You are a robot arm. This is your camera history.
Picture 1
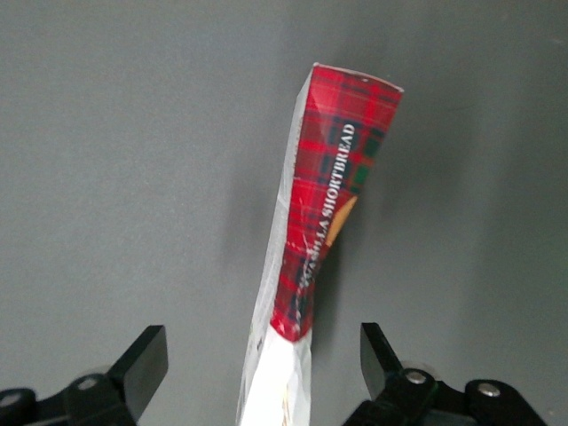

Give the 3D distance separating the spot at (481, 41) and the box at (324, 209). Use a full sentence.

Going straight from the spot at (481, 41) to the box at (324, 209) covers 206 millimetres.

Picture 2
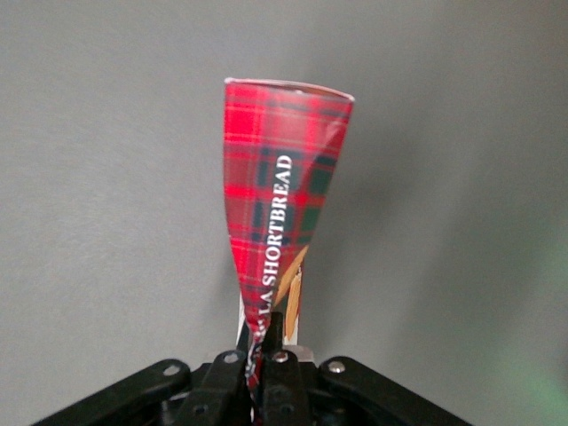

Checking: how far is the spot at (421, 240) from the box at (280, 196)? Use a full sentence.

The distance from the spot at (421, 240) to the box at (280, 196) is 239 millimetres.

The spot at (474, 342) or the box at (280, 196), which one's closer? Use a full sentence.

Depth-wise, of the box at (280, 196) and the spot at (474, 342), the nearer is the box at (280, 196).

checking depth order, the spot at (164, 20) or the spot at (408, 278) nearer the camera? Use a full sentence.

Of the spot at (164, 20) and the spot at (408, 278), the lower depth value goes to the spot at (164, 20).

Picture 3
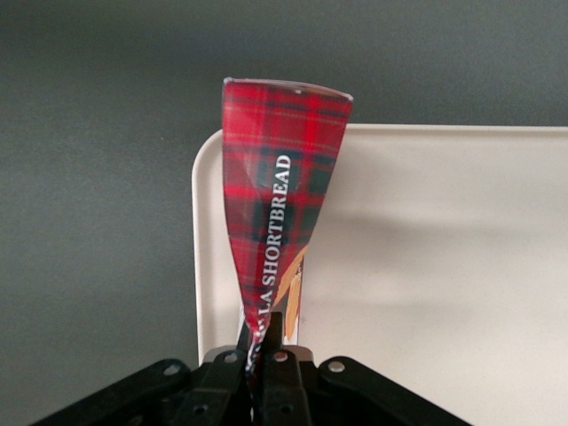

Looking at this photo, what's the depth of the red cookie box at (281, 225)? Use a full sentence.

The camera is separated from the red cookie box at (281, 225) by 106 millimetres.

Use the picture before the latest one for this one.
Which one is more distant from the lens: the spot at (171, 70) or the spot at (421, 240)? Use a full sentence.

Checking the spot at (171, 70) against the spot at (421, 240), the farther from the camera turns out to be the spot at (421, 240).

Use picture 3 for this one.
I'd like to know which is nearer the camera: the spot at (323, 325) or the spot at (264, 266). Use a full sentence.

Between the spot at (323, 325) and the spot at (264, 266), the one that comes first in depth is the spot at (264, 266).

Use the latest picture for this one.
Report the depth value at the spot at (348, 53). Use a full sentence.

Measured from the camera, the spot at (348, 53) is 218 millimetres away.

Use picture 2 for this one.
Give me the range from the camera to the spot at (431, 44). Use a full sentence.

Seen from the camera, the spot at (431, 44) lies at a depth of 285 millimetres.

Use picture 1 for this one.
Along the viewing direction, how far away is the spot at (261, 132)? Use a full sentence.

The distance from the camera to the spot at (261, 132) comes out to 242 millimetres.

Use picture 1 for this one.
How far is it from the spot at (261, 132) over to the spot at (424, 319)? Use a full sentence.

In the real scene, the spot at (261, 132) and the spot at (424, 319) are separated by 199 millimetres, point to point.

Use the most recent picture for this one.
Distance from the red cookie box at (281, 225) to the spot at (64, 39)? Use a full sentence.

In the real scene, the spot at (64, 39) and the red cookie box at (281, 225) are separated by 193 millimetres, point to point.

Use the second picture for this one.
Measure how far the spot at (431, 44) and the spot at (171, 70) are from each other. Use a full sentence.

The straight-line distance between the spot at (431, 44) and the spot at (171, 70) is 211 millimetres.

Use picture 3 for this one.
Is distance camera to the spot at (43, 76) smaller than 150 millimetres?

no

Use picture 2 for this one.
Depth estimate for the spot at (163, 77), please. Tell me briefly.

The spot at (163, 77) is at a depth of 250 millimetres.

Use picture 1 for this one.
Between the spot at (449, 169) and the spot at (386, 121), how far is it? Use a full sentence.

Measured in 3D, the distance from the spot at (386, 121) to the spot at (449, 169) is 151 millimetres.

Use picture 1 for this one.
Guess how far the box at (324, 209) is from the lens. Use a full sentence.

Measured from the camera, the box at (324, 209) is 138 millimetres away.

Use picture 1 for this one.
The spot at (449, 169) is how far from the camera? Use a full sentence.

The camera is separated from the spot at (449, 169) by 261 millimetres.

